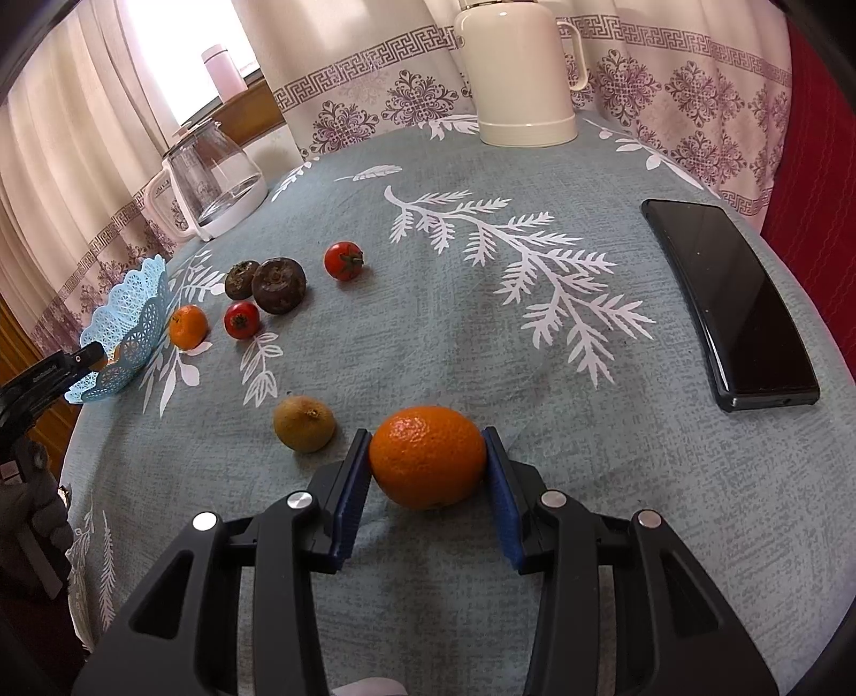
The physical width of the orange at [426, 453] comes out to 38 mm.
Between the orange at [426, 453] and the small red tomato at [343, 259], the one that lies farther from the camera is the small red tomato.
From where the picture was taken, the yellowish fruit at [304, 424] is about 136 mm away.
distance from the orange at [426, 453] to the small red tomato at [343, 259] is roughly 158 mm
